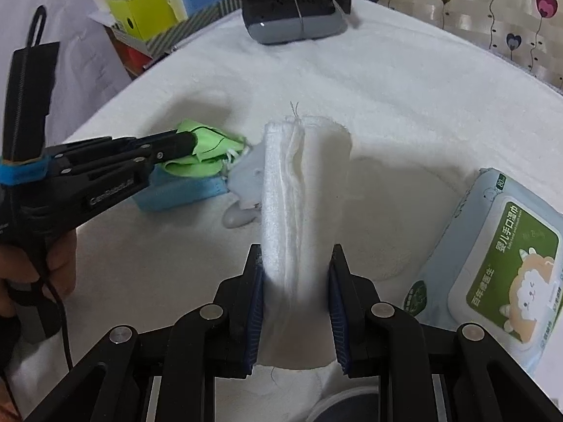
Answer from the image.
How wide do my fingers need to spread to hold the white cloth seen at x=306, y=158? Around 1.0 inches across.
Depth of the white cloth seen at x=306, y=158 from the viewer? The white cloth seen at x=306, y=158 sits about 4.2 inches away.
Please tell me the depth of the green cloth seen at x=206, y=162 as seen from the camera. Its depth is about 9.2 inches.
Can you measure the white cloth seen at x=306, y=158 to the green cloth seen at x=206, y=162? Around 5.8 inches.
